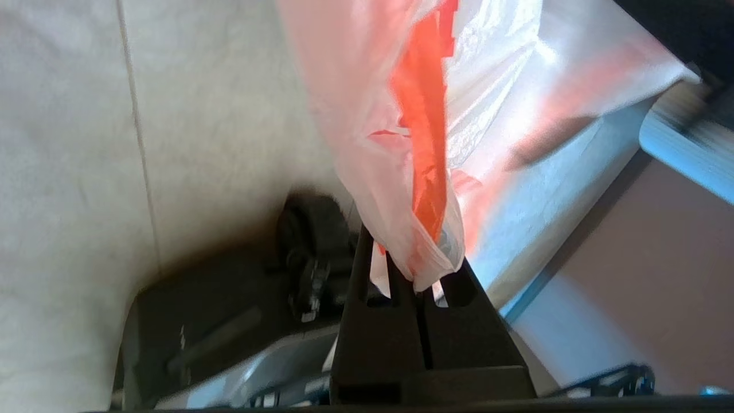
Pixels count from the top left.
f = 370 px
From the lens, pixel (117, 339) is about 58 cm away.
The distance between the lens and pixel (258, 203) is 54 cm.
The camera's distance to pixel (56, 164) comes out to 39 cm.
Pixel (600, 300) and pixel (221, 188) differ in depth, and the closer of them is pixel (221, 188).
The distance between the lens and pixel (161, 109) is 40 cm.
From the lens, pixel (637, 281) is about 103 cm away.
Straight-line distance, pixel (600, 300) to pixel (637, 281): 12 cm.
